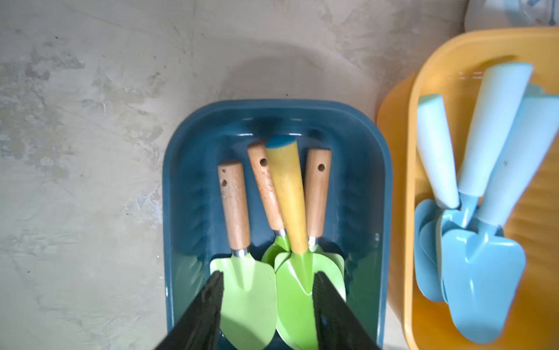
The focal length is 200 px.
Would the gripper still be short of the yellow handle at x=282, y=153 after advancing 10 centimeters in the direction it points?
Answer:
nope
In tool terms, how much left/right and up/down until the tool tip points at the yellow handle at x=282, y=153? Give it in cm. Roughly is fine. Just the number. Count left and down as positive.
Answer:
-1, -3
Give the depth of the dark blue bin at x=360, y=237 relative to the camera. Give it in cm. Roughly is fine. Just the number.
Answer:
17
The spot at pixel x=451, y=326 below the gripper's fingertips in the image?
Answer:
yep
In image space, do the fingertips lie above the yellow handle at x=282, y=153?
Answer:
nope
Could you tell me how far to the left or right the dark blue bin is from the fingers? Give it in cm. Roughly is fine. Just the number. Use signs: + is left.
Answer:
-8
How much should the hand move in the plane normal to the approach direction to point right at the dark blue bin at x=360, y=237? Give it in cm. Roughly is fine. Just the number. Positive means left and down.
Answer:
-8, 4
